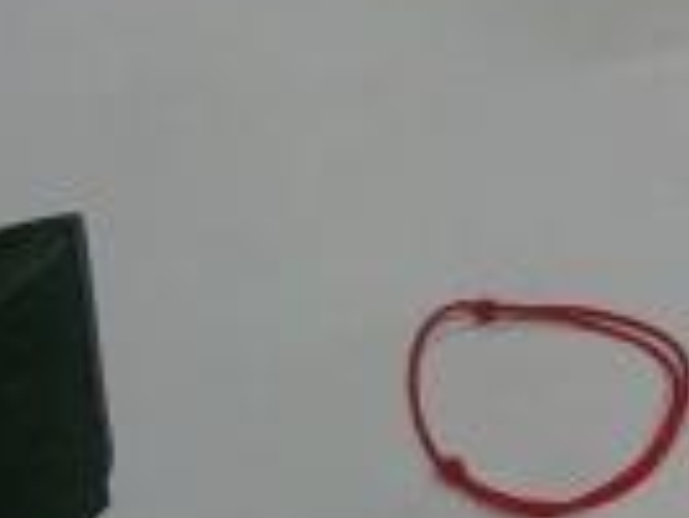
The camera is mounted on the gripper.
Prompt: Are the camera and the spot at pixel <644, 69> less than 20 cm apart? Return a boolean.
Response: False

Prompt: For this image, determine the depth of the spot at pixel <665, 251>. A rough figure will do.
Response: 23 cm.

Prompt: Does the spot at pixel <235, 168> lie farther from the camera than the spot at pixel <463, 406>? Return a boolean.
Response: True

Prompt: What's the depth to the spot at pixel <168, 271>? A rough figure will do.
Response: 25 cm.

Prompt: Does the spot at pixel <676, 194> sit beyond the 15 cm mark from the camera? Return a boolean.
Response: True

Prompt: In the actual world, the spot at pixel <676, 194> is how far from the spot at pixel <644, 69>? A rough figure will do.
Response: 5 cm.

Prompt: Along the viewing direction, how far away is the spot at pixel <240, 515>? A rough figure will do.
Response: 20 cm.

